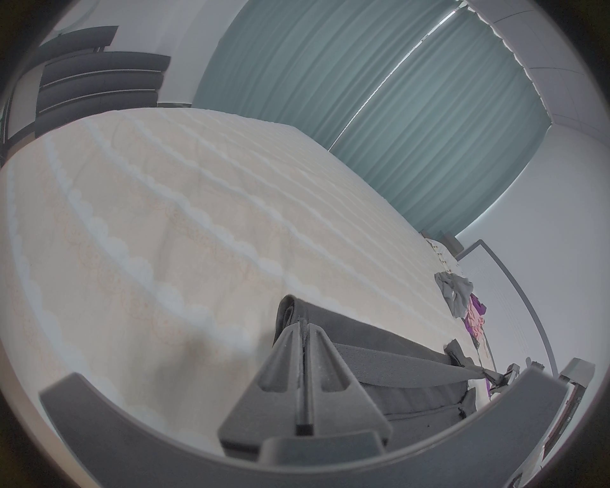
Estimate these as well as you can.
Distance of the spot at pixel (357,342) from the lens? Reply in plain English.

The spot at pixel (357,342) has a depth from the camera of 157 millimeters.

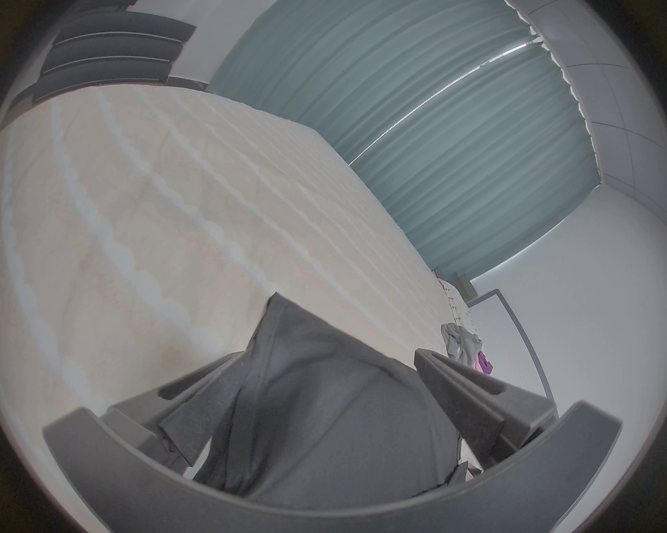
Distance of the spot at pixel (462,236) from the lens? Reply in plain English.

The spot at pixel (462,236) has a depth from the camera of 1491 millimeters.

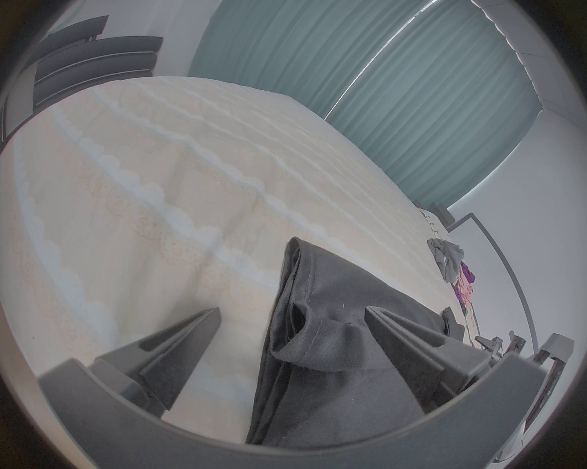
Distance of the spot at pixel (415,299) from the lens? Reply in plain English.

The spot at pixel (415,299) has a depth from the camera of 229 millimeters.

